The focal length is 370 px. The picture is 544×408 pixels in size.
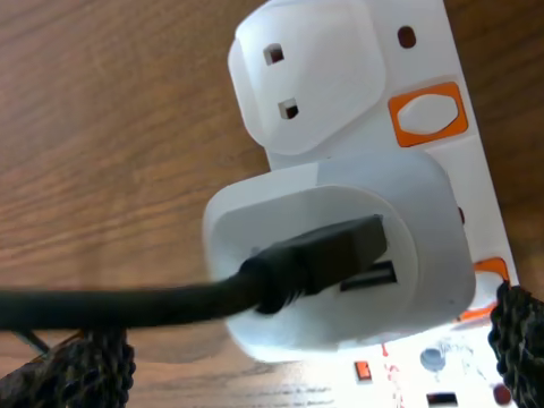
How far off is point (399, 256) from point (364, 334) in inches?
0.81

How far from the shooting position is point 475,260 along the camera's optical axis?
0.105 m

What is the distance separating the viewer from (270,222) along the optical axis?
0.295ft

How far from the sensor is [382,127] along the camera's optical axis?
0.356ft

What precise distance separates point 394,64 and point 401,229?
5.5 centimetres

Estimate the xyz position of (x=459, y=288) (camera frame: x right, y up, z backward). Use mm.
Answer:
(42, -19, -79)

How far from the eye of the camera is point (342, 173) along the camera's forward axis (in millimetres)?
85

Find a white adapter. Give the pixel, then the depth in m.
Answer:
(438,255), 0.077 m

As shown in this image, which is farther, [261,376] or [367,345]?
[261,376]

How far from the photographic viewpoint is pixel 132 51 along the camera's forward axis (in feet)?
0.563

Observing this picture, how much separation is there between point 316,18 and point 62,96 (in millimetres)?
144

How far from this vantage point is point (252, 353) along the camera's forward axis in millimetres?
100

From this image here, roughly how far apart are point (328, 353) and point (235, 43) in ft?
0.320

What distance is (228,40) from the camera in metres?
0.152

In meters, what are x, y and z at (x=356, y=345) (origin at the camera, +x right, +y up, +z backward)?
(0.020, -0.033, -0.086)

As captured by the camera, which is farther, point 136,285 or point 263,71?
point 136,285

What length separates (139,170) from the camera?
0.581 ft

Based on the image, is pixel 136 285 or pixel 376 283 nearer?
pixel 376 283
